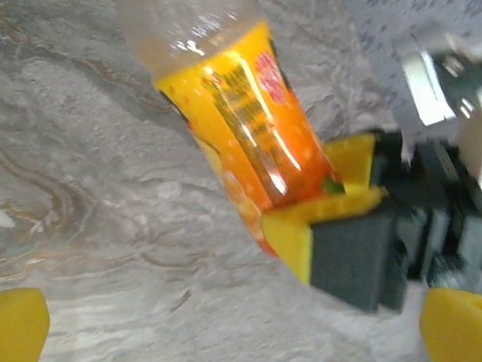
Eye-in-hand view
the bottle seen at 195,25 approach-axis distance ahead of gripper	0.097 m
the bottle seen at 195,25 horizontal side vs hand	left
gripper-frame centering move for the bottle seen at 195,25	left: 0.016 m, then up: 0.058 m
